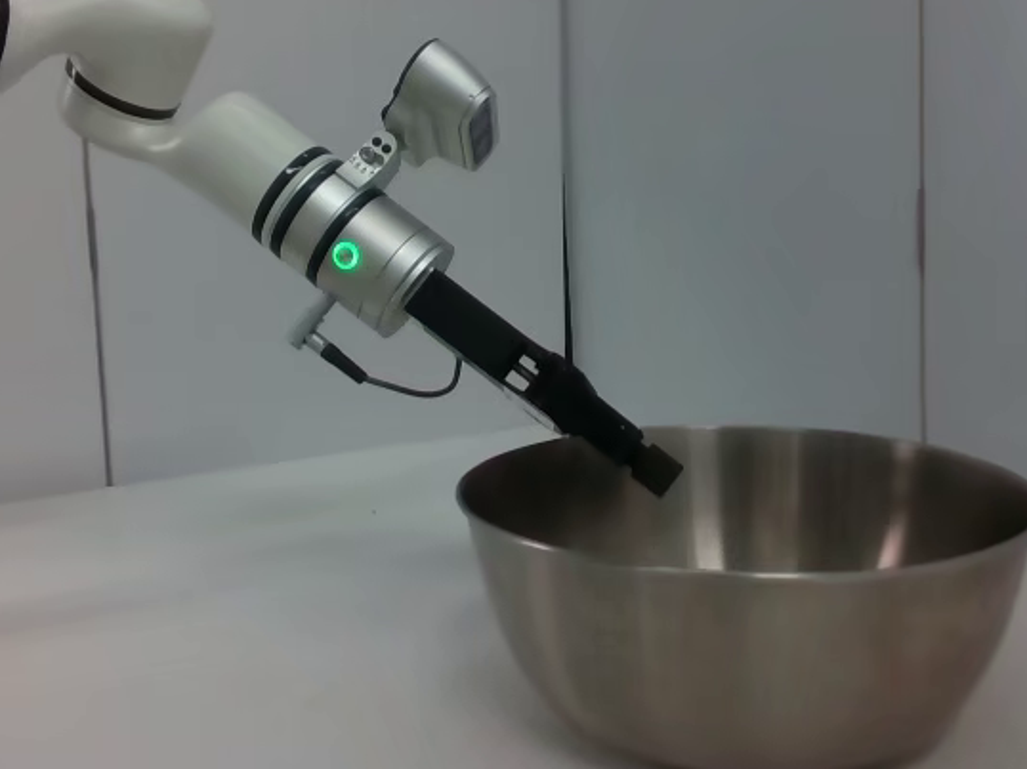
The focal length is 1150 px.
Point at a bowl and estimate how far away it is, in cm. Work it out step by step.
Location: (749, 607)
Endpoints: (491, 598), (1014, 598)
Apparent span = 1014 - 491 = 523 px
Real span ~ 18.1 cm
Distance = focal length * real span / apparent span = 1150 * 18.1 / 523 = 39.8 cm
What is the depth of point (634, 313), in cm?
98.0
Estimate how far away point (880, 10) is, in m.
0.715
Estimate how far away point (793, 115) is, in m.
0.790
